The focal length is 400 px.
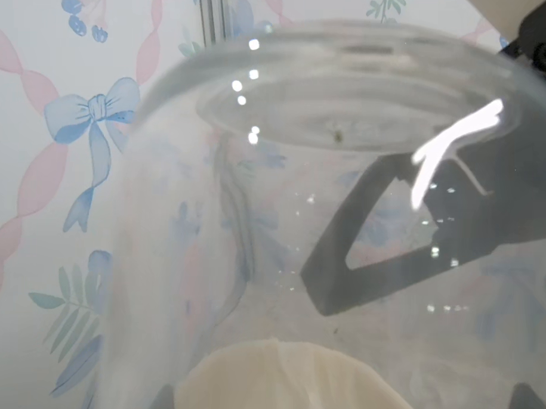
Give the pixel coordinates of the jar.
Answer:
(346, 190)

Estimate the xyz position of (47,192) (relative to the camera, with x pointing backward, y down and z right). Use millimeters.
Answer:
(-503, -15, -251)

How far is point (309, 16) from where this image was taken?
627 millimetres

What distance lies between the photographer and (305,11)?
0.628 meters

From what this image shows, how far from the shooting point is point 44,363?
527mm

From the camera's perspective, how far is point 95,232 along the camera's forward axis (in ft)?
1.851

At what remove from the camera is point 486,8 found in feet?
0.368

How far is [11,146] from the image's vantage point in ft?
1.522

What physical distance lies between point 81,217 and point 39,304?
10.2cm

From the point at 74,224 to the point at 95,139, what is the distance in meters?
0.103

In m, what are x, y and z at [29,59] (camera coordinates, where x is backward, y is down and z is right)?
(-0.468, -0.148, -0.255)

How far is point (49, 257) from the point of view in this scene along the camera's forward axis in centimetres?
51.7

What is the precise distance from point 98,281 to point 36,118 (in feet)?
0.686

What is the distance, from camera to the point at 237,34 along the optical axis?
0.696 m
